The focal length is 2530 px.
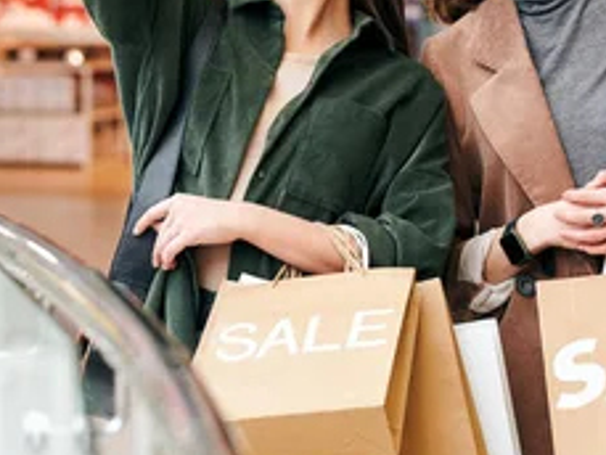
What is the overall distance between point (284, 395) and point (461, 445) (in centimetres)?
20

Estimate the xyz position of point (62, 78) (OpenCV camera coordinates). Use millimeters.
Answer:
(-1255, -778, 13124)

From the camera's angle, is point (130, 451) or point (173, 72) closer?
point (130, 451)

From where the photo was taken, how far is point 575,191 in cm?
248

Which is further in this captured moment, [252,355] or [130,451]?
[252,355]

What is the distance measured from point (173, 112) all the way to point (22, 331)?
35 centimetres

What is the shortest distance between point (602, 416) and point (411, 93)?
407mm

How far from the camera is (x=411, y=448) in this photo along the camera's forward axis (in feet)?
7.89

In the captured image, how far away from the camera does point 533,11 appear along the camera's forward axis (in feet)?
8.70

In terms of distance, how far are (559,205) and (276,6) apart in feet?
1.24

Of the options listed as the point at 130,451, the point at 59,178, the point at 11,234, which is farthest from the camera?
the point at 59,178

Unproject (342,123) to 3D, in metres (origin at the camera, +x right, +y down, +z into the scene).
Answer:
(0.04, -0.11, 2.55)

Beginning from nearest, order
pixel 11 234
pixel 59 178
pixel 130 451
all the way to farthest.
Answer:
1. pixel 130 451
2. pixel 11 234
3. pixel 59 178

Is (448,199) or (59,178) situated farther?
(59,178)

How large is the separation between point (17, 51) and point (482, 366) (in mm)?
11409

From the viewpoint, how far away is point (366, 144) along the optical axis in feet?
8.41

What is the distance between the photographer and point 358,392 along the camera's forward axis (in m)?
2.28

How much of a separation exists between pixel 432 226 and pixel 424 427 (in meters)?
0.23

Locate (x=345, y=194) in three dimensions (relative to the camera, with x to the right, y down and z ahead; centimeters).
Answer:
(4, -3, 256)

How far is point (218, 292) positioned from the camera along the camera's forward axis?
2.47 meters

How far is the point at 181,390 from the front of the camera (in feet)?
5.29

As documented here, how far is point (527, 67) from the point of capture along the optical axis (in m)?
2.60

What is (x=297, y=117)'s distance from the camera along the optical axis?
2.55m
